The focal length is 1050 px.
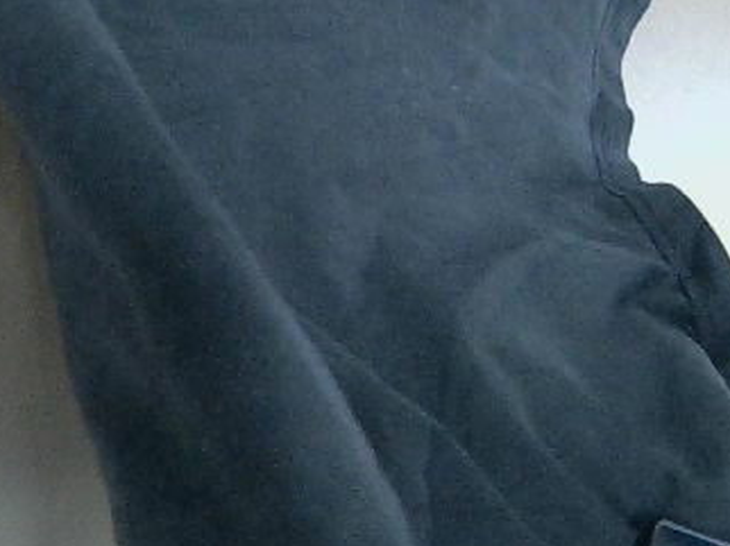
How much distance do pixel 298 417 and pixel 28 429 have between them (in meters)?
0.08

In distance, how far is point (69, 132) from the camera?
0.580ft

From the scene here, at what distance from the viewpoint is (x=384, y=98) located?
276 millimetres

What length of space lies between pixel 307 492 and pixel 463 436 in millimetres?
131

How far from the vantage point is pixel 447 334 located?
0.927 feet

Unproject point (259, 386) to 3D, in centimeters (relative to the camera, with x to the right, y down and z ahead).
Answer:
(-1.6, 1.8, 16.4)

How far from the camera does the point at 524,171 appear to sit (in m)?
0.32

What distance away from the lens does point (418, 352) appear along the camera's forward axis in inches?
10.84

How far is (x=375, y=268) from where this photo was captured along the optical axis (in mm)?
269

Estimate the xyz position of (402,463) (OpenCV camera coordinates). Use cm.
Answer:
(0.9, 4.7, 26.5)

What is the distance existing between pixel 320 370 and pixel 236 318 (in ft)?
0.05

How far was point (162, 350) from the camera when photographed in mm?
171

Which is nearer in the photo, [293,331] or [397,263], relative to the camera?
[293,331]

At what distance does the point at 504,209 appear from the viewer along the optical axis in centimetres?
31.2

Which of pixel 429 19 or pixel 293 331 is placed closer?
pixel 293 331

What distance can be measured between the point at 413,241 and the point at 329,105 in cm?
4.4

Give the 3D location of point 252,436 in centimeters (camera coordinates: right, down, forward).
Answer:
(-1.7, 2.5, 16.1)

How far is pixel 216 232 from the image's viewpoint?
17.5 centimetres

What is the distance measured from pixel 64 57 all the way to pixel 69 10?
12 mm

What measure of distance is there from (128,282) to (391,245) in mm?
111

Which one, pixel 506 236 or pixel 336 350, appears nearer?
pixel 336 350

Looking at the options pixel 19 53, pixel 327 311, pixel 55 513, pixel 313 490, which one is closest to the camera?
pixel 313 490

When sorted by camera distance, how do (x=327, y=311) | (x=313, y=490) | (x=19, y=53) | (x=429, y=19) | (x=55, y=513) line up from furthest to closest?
(x=429, y=19), (x=327, y=311), (x=55, y=513), (x=19, y=53), (x=313, y=490)
